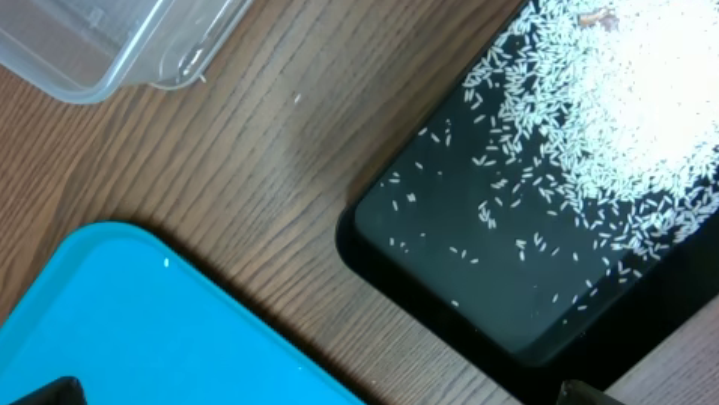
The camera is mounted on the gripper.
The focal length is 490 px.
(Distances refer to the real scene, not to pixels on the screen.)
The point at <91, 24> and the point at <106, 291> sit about 173 millimetres from each other.
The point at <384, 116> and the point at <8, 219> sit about 263 millimetres from each other.
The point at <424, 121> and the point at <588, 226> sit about 120 millimetres from each other.
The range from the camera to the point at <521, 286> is 320 millimetres.
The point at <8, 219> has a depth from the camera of 313 millimetres.
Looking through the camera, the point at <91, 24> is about 280 millimetres away.
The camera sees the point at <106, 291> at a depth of 321 millimetres.
